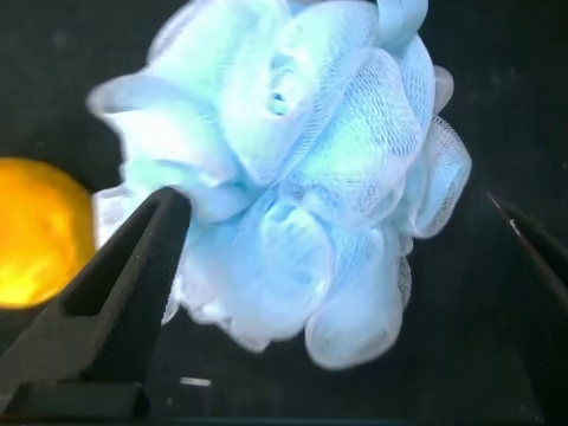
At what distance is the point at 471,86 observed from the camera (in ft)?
0.641

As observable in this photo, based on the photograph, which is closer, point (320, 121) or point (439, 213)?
point (320, 121)

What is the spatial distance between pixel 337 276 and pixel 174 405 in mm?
180

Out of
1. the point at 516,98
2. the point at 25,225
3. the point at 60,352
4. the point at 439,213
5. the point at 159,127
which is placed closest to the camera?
the point at 60,352

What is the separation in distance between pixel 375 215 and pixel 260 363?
0.154 m

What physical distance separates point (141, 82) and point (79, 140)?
0.122 metres

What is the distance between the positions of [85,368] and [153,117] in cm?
6.3

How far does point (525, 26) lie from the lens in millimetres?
188

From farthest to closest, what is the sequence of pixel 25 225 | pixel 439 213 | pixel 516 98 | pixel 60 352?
pixel 516 98 → pixel 25 225 → pixel 439 213 → pixel 60 352

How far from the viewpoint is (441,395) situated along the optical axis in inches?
9.39

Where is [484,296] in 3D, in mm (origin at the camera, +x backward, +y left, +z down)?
(-223, -120, 50)

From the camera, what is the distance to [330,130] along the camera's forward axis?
0.116m

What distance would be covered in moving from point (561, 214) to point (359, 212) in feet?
0.524

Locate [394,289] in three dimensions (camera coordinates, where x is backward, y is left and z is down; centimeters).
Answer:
(-14.0, -4.1, 2.8)

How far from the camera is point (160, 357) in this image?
0.786ft

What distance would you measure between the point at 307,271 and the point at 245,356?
0.136m

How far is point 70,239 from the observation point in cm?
18.2

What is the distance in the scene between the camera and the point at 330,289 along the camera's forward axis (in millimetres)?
130

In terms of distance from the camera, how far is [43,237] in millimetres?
174

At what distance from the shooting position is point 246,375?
0.240m

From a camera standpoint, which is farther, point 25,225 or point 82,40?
point 82,40

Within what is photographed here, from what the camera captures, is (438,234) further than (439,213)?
Yes

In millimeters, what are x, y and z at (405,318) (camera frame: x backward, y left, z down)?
(-227, -73, 64)
